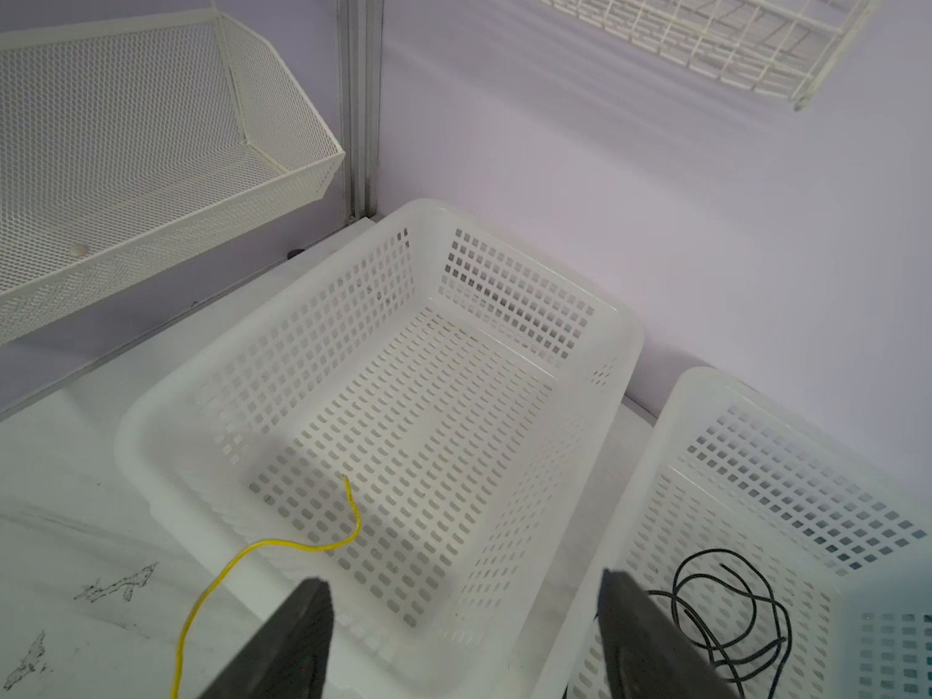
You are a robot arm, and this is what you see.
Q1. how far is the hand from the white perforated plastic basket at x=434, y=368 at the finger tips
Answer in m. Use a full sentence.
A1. The gap from the gripper tips to the white perforated plastic basket at x=434, y=368 is around 0.346 m.

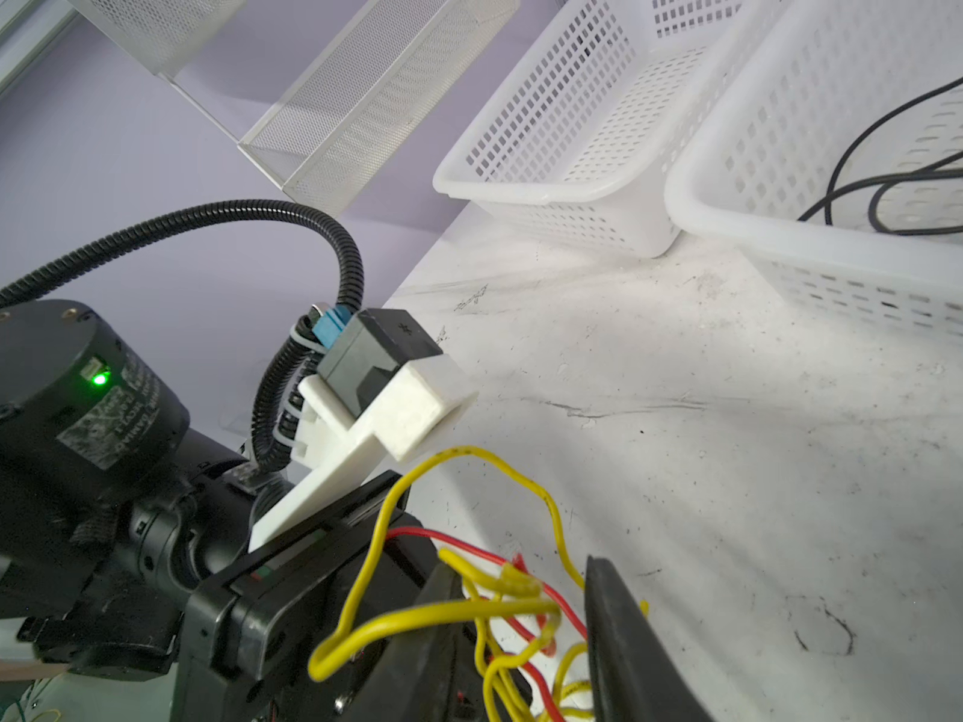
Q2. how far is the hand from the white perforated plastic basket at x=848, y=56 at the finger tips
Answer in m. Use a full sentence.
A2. The gap from the gripper tips to the white perforated plastic basket at x=848, y=56 is around 0.309 m.

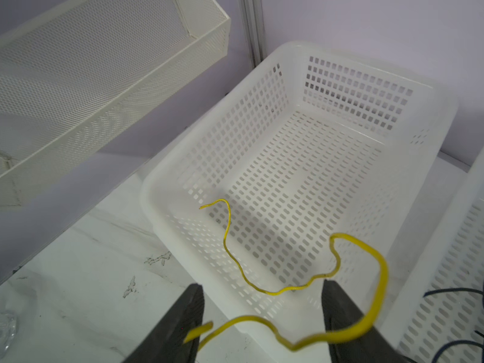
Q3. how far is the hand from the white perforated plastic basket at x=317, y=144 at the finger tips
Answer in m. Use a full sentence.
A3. The gap from the gripper tips to the white perforated plastic basket at x=317, y=144 is around 0.305 m.

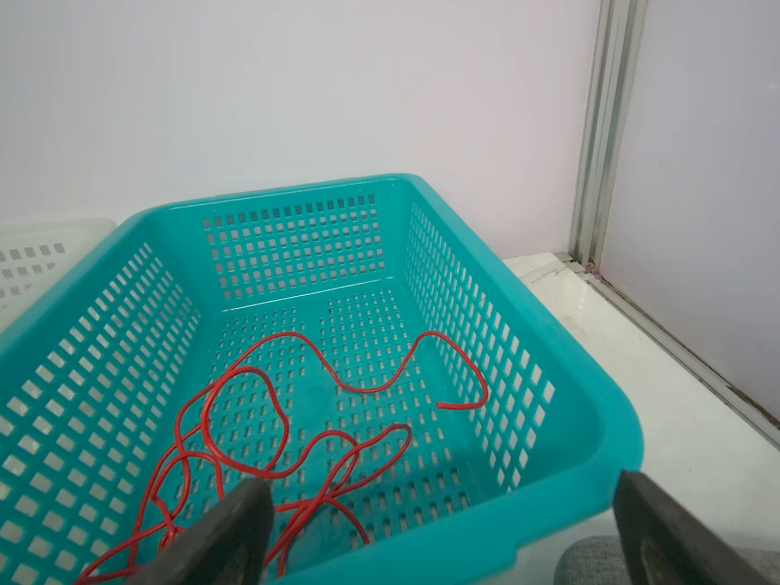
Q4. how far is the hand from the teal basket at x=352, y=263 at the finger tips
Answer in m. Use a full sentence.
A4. The gap from the gripper tips to the teal basket at x=352, y=263 is around 0.326 m.

